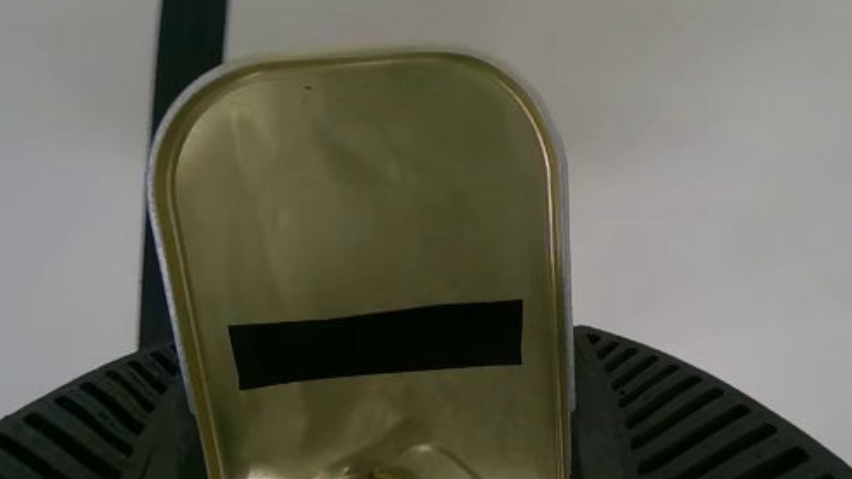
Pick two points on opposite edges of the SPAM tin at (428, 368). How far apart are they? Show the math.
Actual span ≈ 5.5 cm
Edges: (186, 385), (572, 359)
Span in pixels = √((572 − 186)² + (385 − 359)²) = 387 px
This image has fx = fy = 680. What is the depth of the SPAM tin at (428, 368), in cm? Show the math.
Depth = focal length × actual span / span in pixels = 680 × 5.5 / 387 = 9.7 cm
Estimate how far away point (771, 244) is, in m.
0.208
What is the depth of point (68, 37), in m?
0.194
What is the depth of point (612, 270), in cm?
20.7
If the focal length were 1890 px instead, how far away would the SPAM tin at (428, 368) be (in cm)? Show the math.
Depth = focal length × actual span / span in pixels = 1890 × 5.5 / 387 = 26.9 cm
